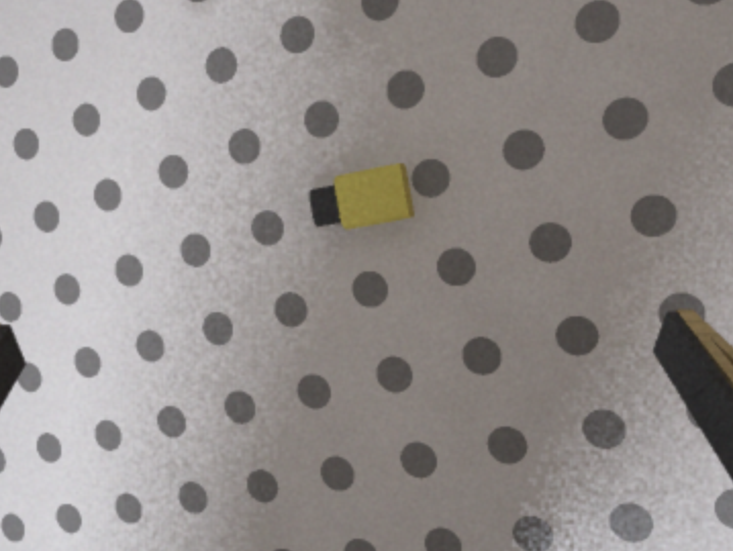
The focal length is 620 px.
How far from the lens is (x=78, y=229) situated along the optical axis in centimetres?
21.5

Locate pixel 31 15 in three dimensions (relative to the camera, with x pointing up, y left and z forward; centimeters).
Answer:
(9.2, 11.8, 20.9)

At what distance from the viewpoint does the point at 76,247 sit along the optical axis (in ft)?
0.71

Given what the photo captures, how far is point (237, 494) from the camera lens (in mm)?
212

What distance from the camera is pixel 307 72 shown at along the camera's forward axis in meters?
0.19

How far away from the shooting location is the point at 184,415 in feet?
0.70

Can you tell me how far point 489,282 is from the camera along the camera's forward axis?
0.18 m

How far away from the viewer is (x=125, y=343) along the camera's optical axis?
0.708 feet

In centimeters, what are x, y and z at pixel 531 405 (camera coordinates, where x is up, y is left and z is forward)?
(-3.7, -4.8, 18.4)

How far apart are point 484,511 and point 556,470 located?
25 mm

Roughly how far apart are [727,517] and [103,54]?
0.773ft

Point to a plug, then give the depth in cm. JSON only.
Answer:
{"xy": [364, 198], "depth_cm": 17.8}

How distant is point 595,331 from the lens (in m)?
0.18
